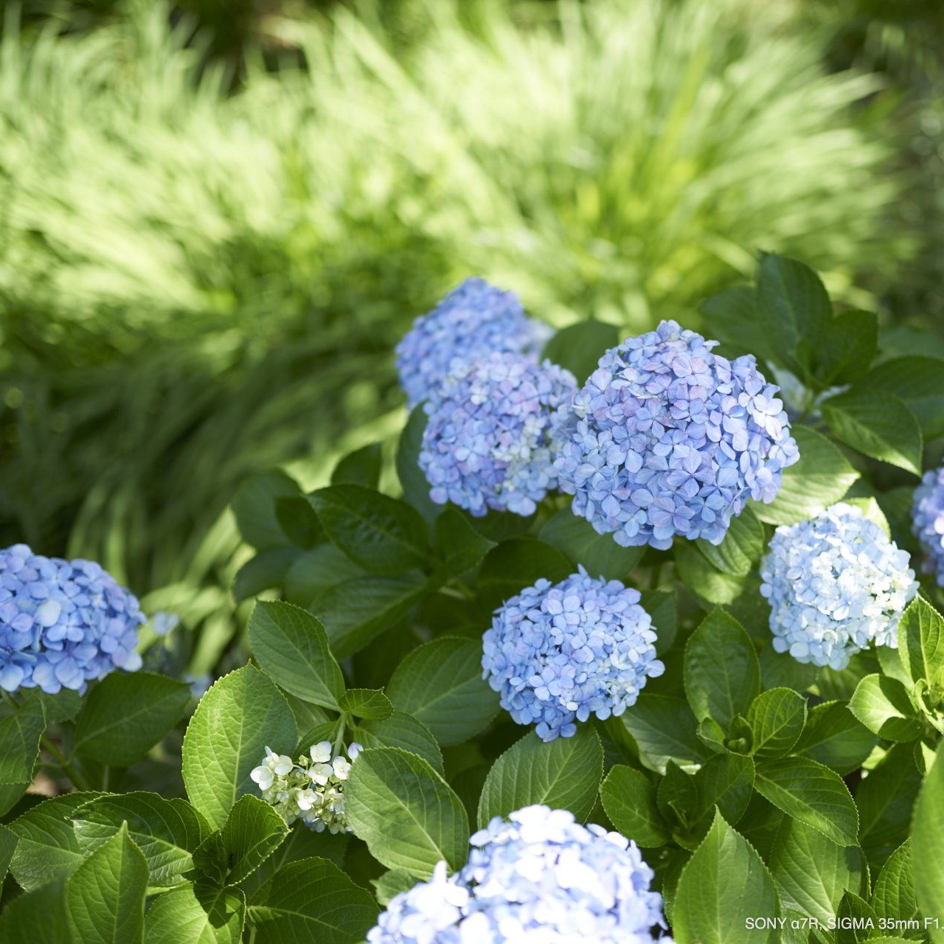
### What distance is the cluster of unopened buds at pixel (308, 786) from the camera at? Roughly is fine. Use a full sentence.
The depth of the cluster of unopened buds at pixel (308, 786) is 78 centimetres.

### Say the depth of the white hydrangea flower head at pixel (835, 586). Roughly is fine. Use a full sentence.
The white hydrangea flower head at pixel (835, 586) sits 81 centimetres from the camera.

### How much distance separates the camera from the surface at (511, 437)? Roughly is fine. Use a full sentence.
In this image, the depth of the surface at (511, 437) is roughly 89 centimetres.

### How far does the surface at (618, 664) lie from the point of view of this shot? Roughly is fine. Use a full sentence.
The z-distance from the camera to the surface at (618, 664) is 79 centimetres.

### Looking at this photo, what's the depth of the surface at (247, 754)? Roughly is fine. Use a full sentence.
The surface at (247, 754) lies at roughly 80 centimetres from the camera.

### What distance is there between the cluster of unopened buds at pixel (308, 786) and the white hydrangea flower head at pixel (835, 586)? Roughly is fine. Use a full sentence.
Taking depth into account, the cluster of unopened buds at pixel (308, 786) and the white hydrangea flower head at pixel (835, 586) are 40 centimetres apart.

